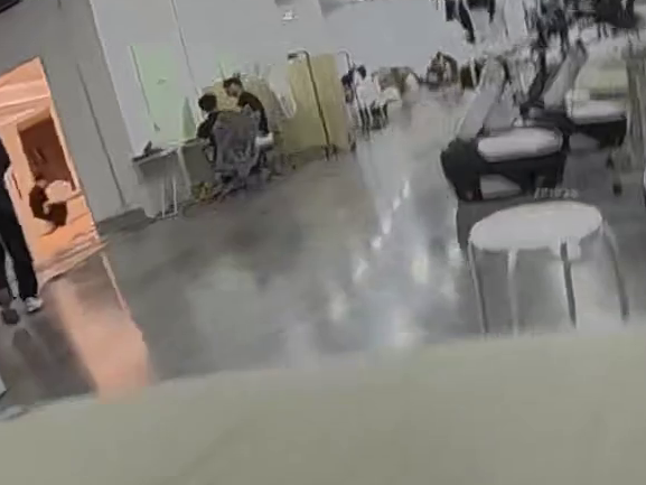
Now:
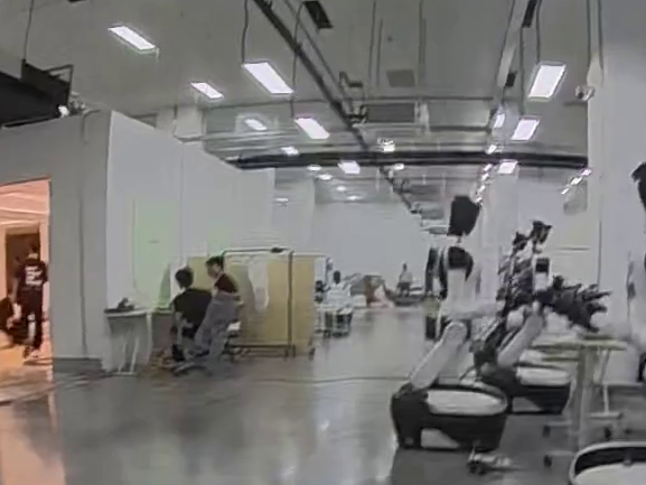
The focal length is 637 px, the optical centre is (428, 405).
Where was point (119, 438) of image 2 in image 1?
[176, 269]
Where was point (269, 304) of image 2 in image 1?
[297, 109]
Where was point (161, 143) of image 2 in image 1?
out of view
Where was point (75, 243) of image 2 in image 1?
[84, 108]
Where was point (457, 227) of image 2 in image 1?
out of view
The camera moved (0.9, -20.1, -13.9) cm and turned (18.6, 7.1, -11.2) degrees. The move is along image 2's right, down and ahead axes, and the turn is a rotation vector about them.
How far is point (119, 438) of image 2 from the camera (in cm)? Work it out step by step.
In image 1: (176, 269)
Lens distortion: too large to triangulate
Depth ≈ 418.7 cm
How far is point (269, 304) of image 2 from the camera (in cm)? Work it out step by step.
In image 1: (297, 109)
Lens distortion: too large to triangulate
Depth ≈ 771.6 cm
